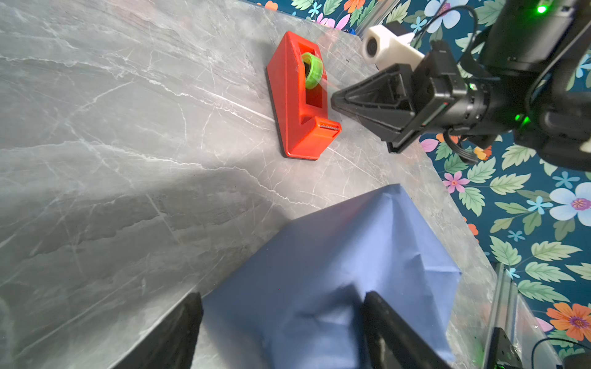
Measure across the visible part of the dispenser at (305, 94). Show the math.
Real span ≈ 7.8 cm
Edge pixels: (272, 102), (327, 90)
Span in pixels = sqrt((327 - 272)^2 + (102 - 90)^2) = 56 px
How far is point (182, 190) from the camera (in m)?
0.202
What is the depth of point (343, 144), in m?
0.372
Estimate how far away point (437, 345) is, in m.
0.089
